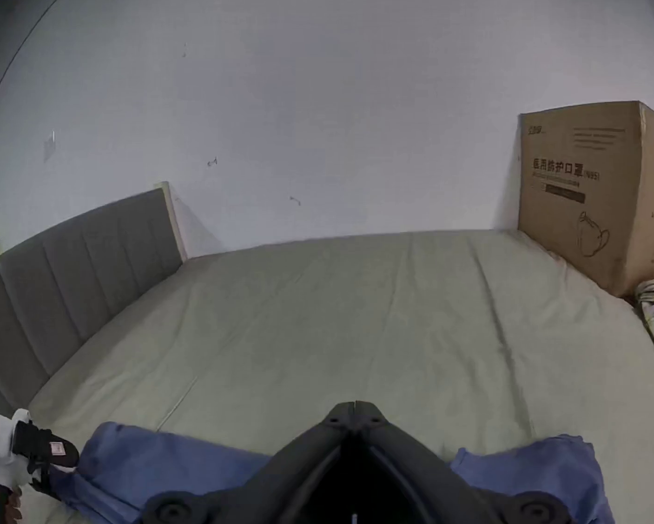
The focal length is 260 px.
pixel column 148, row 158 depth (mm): 1023
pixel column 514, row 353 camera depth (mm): 317
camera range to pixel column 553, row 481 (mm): 124
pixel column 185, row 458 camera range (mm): 236
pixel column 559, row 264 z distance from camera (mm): 569
